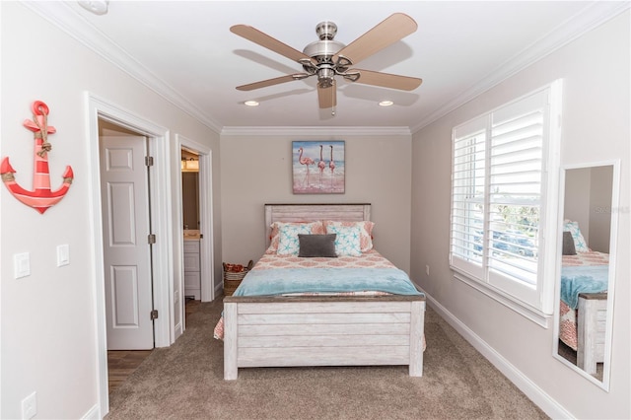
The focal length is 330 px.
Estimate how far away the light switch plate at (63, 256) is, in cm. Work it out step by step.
Endpoints: (62, 244), (63, 266)
Actual size ≈ 11.7 cm
Apparent size = sqrt((63 - 62)^2 + (266 - 244)^2) = 22 px
Depth = focal length * actual size / apparent size = 330 * 11.7 / 22 = 175.5 cm
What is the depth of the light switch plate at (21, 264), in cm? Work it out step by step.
Endpoints: (20, 252), (22, 278)
Actual size ≈ 11.7 cm
Apparent size = sqrt((22 - 20)^2 + (278 - 252)^2) = 26 px
Depth = focal length * actual size / apparent size = 330 * 11.7 / 26 = 148.5 cm
